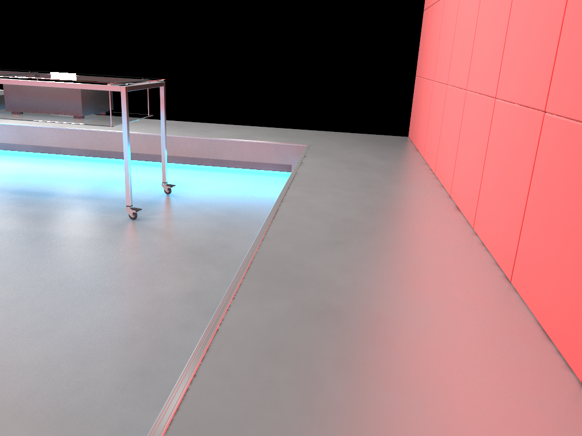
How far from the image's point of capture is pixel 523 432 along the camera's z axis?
0.90 metres

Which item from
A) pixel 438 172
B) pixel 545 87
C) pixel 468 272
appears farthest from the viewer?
pixel 438 172

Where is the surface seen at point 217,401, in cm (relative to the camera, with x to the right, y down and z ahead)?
(-13, 34, 94)

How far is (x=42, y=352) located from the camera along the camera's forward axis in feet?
4.87

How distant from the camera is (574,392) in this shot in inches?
40.1

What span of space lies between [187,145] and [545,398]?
3179mm

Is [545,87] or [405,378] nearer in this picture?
[405,378]

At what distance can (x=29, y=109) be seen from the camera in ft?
8.89

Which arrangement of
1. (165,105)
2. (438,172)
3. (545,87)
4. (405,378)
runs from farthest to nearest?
(165,105), (438,172), (545,87), (405,378)

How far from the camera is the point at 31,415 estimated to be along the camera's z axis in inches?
48.5

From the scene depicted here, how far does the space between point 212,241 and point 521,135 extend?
143 centimetres

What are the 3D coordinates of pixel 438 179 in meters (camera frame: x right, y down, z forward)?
(0.81, -0.21, 2.80)

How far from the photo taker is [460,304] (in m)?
1.36

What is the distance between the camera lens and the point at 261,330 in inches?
46.5

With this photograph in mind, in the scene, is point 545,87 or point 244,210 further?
point 244,210

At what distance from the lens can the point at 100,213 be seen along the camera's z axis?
2728 mm

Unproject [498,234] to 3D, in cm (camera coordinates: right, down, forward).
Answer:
(68, 5, 167)

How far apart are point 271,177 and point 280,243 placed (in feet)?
6.78

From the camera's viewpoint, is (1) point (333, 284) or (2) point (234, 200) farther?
(2) point (234, 200)

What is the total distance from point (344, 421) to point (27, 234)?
200cm

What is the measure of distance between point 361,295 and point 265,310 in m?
0.28

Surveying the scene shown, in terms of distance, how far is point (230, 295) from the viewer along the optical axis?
52.6 inches

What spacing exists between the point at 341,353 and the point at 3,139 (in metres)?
3.77
